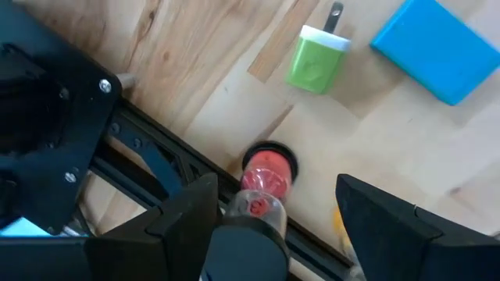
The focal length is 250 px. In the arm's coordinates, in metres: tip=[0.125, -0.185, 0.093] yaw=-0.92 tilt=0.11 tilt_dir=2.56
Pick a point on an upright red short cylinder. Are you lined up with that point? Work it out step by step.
Upright red short cylinder: at (264, 178)
Going straight down, the gripper lands at: (277, 121)
Gap right in the image: about -0.007 m
Gap up in the image: about -0.027 m
Image right, in the arm's axes = (cos(yaw), sin(yaw)) = (cos(-0.92), sin(-0.92)) = (0.606, -0.796)
Image up, in the arm's axes = (-sin(yaw), cos(yaw)) = (0.796, 0.606)
Move = gap right * image right + gap up * image up = -0.007 * (0.606, -0.796) + (-0.027) * (0.796, 0.606) = (-0.026, -0.011) m
New position = tip + move = (0.125, -0.185) + (-0.026, -0.011) = (0.099, -0.196) m
Distance to move = sqrt((-0.026)^2 + (-0.011)^2) = 0.028 m
Lined up (within 0.02 m)? 0.028 >= 0.02, so no
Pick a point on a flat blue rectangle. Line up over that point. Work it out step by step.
Flat blue rectangle: at (437, 47)
Going straight down, the gripper lands at: (277, 121)
Gap right in the image: about 0.090 m
Gap up in the image: about 0.055 m
Image right, in the arm's axes = (cos(yaw), sin(yaw)) = (cos(-0.92), sin(-0.92)) = (0.606, -0.796)
Image up, in the arm's axes = (-sin(yaw), cos(yaw)) = (0.796, 0.606)
Move = gap right * image right + gap up * image up = 0.090 * (0.606, -0.796) + 0.055 * (0.796, 0.606) = (0.098, -0.038) m
New position = tip + move = (0.125, -0.185) + (0.098, -0.038) = (0.223, -0.223) m
Distance to move = sqrt(0.098^2 + (-0.038)^2) = 0.105 m
Lined up before the move (within 0.02 m)? 0.105 >= 0.02, so no
